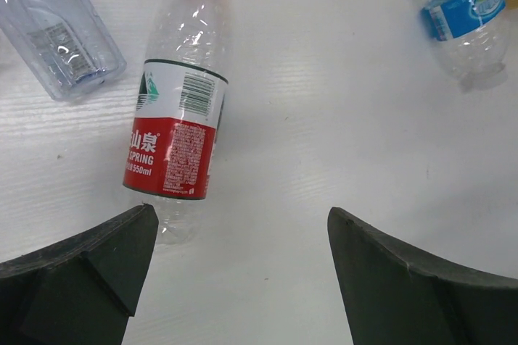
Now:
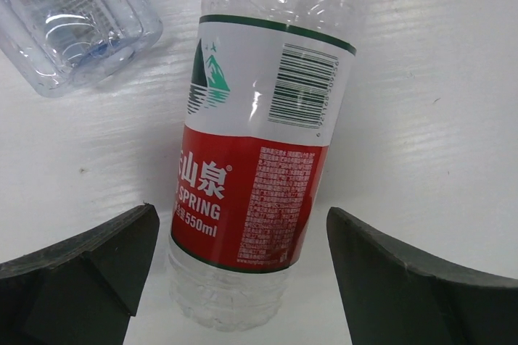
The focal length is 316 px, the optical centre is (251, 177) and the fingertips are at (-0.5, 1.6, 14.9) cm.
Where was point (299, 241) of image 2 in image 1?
[203, 184]
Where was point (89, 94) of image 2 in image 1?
[70, 105]
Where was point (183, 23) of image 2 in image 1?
[134, 67]
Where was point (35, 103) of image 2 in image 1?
[31, 109]
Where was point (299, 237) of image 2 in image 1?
[203, 181]
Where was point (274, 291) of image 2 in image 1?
[188, 213]
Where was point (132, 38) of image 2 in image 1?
[109, 70]
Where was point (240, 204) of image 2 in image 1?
[164, 154]
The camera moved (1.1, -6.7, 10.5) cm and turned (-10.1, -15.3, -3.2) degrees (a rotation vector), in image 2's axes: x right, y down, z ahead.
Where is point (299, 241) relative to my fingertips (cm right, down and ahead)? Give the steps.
Same point in image 1: (203, 184)
Lens distortion: small
With the camera's turn undone = (203, 184) rotated by (10.1, 15.3, 3.2) degrees = (289, 127)
Shift in y = 127 - 241 = -114 px
Pixels from centre = 127 - 177 = -50 px
Depth = (focal length * move down - pixels from centre * move ahead) / shift = (316 * (-6.7) - (-50) * 10.5) / (-114) = (-2117.2 - (-525)) / (-114) = -1592.2 / (-114) = 14.0 cm
Right of the camera = (x - centre x) * depth / focal length = (299 - 251) * 14.0 / 316 = 2.1 cm
Down from the camera = (y - centre y) * depth / focal length = (241 - 177) * 14.0 / 316 = 2.8 cm
Offset = (right, down, depth) - fingertips = (2.1, 2.8, 14.0) - (-0.5, 1.6, 14.9) = (2.6, 1.2, -0.9) cm
Between the fingers? maybe
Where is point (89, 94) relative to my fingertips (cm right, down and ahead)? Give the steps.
Same point in image 1: (70, 105)
Lens distortion: small
With the camera's turn undone = (70, 105) rotated by (10.1, 15.3, 3.2) degrees = (168, 47)
Shift in x = 168 - 89 = 79 px
Pixels from centre = 168 - 251 = -83 px
Depth = (focal length * move right - pixels from centre * move ahead) / shift = (316 * 1.1 - (-83) * 10.5) / 79 = (347.6 - (-871.5)) / 79 = 1219.1 / 79 = 15.4 cm
Right of the camera = (x - centre x) * depth / focal length = (89 - 251) * 15.4 / 316 = -7.9 cm
Down from the camera = (y - centre y) * depth / focal length = (94 - 177) * 15.4 / 316 = -4.0 cm
Offset = (right, down, depth) - fingertips = (-7.9, -4.0, 15.4) - (-0.5, 1.6, 14.9) = (-7.4, -5.6, 0.5) cm
Between the fingers? no
